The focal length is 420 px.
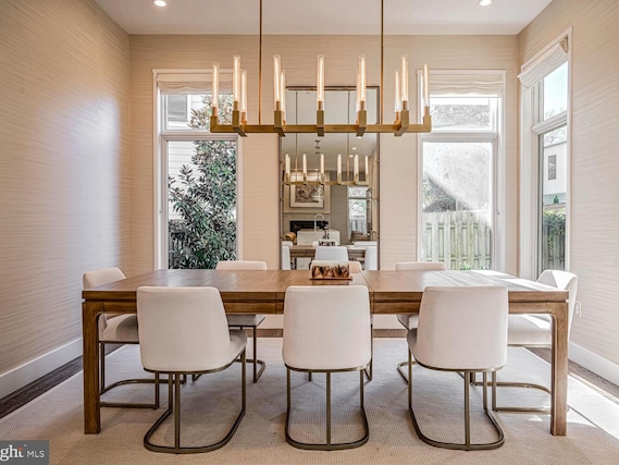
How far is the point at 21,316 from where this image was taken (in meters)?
2.96

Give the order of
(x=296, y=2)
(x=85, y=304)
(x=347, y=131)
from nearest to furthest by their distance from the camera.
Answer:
(x=85, y=304) < (x=347, y=131) < (x=296, y=2)

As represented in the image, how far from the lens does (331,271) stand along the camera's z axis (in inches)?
102

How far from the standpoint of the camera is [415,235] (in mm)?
4366

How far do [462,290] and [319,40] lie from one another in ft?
11.1

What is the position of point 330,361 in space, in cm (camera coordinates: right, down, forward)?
(10, 60, 195)

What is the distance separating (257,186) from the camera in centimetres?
444

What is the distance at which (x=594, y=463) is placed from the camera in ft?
6.12

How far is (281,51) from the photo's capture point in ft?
14.4

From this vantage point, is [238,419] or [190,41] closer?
[238,419]

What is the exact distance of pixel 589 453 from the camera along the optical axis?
6.37ft

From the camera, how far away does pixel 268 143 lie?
14.5ft

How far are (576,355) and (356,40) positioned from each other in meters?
3.58

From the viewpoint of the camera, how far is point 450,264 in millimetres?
4529

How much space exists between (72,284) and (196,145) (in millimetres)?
1921

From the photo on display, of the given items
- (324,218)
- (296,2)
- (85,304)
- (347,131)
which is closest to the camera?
(85,304)

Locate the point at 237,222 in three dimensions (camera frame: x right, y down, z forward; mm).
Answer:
(-769, -106, 4502)

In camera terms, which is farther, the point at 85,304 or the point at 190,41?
the point at 190,41

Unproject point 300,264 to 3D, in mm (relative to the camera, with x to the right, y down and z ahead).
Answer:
(-91, 339, 4485)

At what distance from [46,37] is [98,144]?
0.93 m

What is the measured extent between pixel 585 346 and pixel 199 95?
4.32 m

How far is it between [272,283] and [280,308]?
0.30 meters

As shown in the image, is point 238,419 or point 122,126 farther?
point 122,126
